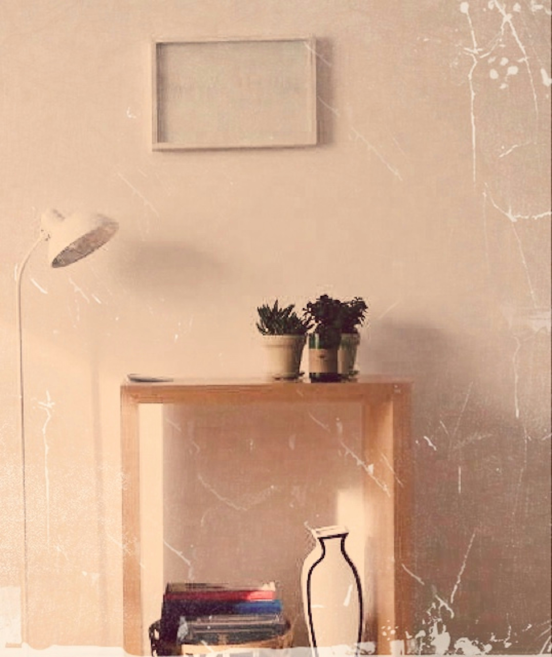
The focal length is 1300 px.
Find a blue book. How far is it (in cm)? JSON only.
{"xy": [208, 610], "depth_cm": 339.8}
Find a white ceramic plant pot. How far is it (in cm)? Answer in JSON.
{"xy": [283, 355], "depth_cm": 342.8}
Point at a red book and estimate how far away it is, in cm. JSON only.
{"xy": [218, 592], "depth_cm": 343.8}
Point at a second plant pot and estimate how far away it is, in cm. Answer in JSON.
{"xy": [322, 361], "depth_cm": 340.7}
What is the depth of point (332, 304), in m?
3.421
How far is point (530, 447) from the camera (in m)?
3.490
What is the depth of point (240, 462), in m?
3.552
